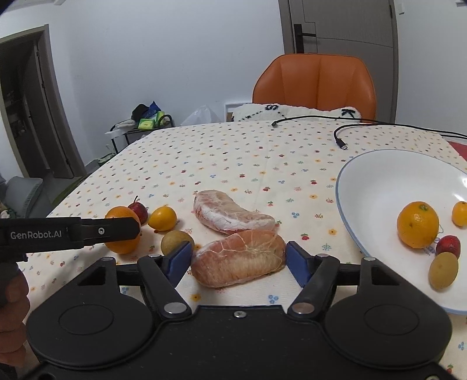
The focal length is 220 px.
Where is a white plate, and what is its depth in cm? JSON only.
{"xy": [376, 184], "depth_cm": 19.4}
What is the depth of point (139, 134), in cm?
174.2
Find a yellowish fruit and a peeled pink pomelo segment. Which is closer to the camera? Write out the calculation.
Yellowish fruit: pixel (417, 222), depth ≈ 12.3 cm
Peeled pink pomelo segment: pixel (244, 256), depth ≈ 14.5 cm
Comparison: 12.3 < 14.5
Answer: yellowish fruit
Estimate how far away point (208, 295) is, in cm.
14.2
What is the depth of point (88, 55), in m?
1.509
